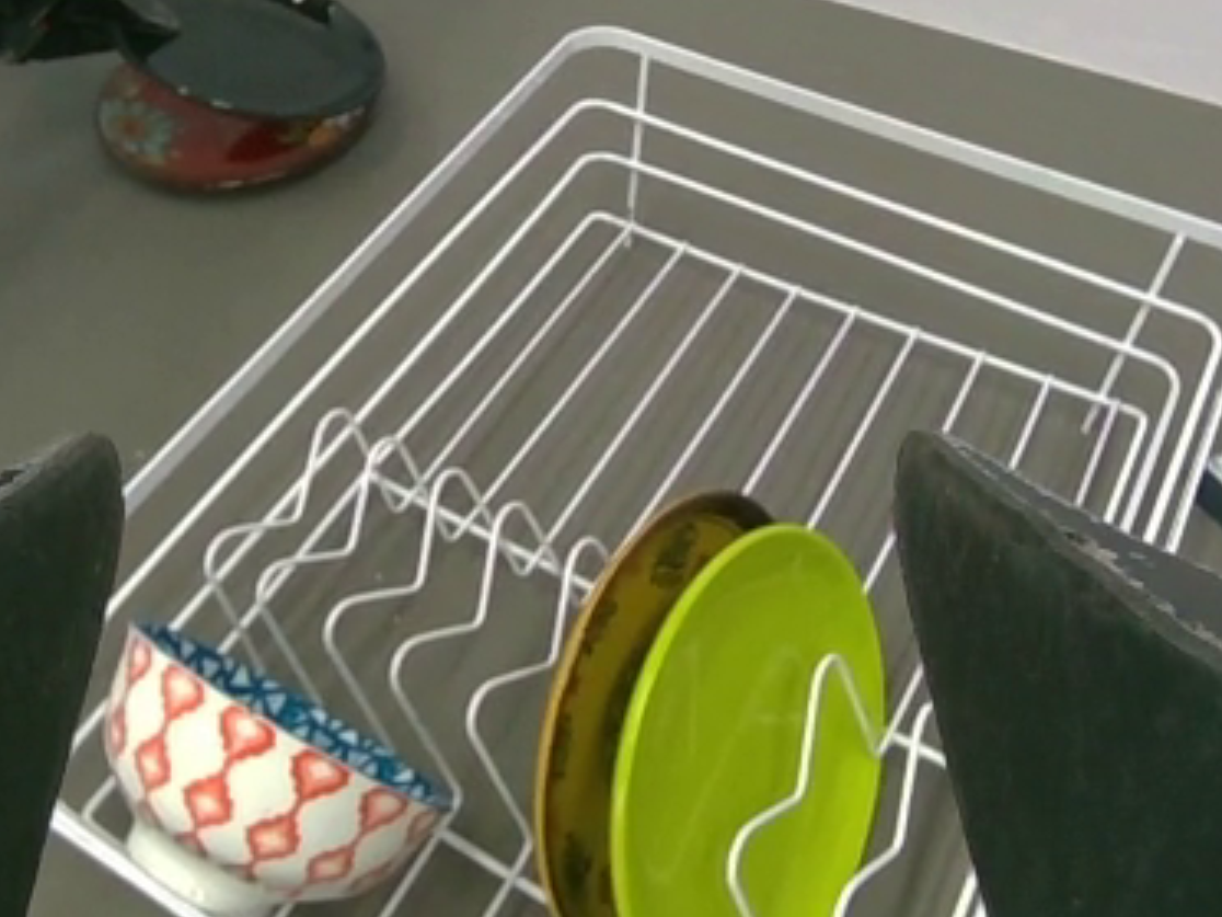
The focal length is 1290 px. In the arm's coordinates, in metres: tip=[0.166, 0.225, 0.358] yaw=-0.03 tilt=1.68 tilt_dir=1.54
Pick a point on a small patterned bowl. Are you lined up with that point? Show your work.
Small patterned bowl: pixel (261, 770)
Spot straight below the gripper: below the image
Gap right in the image ≈ -0.080 m
Gap up in the image ≈ 0.069 m
Image right, in the arm's axes = (cos(yaw), sin(yaw)) = (cos(-0.03), sin(-0.03)) = (1.000, -0.030)
Image up, in the arm's axes = (-sin(yaw), cos(yaw)) = (0.030, 1.000)
Move = gap right · image right + gap up · image up = -0.080 · (1.000, -0.030) + 0.069 · (0.030, 1.000) = (-0.078, 0.071) m
Target = tip + move = (0.166, 0.225) + (-0.078, 0.071) = (0.088, 0.296) m
Distance to move = √((-0.078)² + 0.071²) = 0.105 m
Lined up (within 0.02 m)? 0.105 ≥ 0.02, so no
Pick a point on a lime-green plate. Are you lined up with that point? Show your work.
Lime-green plate: pixel (737, 767)
Spot straight below the gripper: below the image
Gap right in the image ≈ 0.055 m
Gap up in the image ≈ 0.087 m
Image right, in the arm's axes = (cos(yaw), sin(yaw)) = (cos(-0.03), sin(-0.03)) = (1.000, -0.030)
Image up, in the arm's axes = (-sin(yaw), cos(yaw)) = (0.030, 1.000)
Move = gap right · image right + gap up · image up = 0.055 · (1.000, -0.030) + 0.087 · (0.030, 1.000) = (0.058, 0.085) m
Target = tip + move = (0.166, 0.225) + (0.058, 0.085) = (0.224, 0.310) m
Distance to move = √(0.058² + 0.085²) = 0.103 m
Lined up (within 0.02 m)? 0.103 ≥ 0.02, so no
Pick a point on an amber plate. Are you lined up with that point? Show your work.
Amber plate: pixel (602, 681)
Spot straight below the gripper: below the image
Gap right in the image ≈ 0.014 m
Gap up in the image ≈ 0.091 m
Image right, in the arm's axes = (cos(yaw), sin(yaw)) = (cos(-0.03), sin(-0.03)) = (1.000, -0.030)
Image up, in the arm's axes = (-sin(yaw), cos(yaw)) = (0.030, 1.000)
Move = gap right · image right + gap up · image up = 0.014 · (1.000, -0.030) + 0.091 · (0.030, 1.000) = (0.017, 0.091) m
Target = tip + move = (0.166, 0.225) + (0.017, 0.091) = (0.183, 0.316) m
Distance to move = √(0.017² + 0.091²) = 0.093 m
Lined up (within 0.02 m)? 0.093 ≥ 0.02, so no
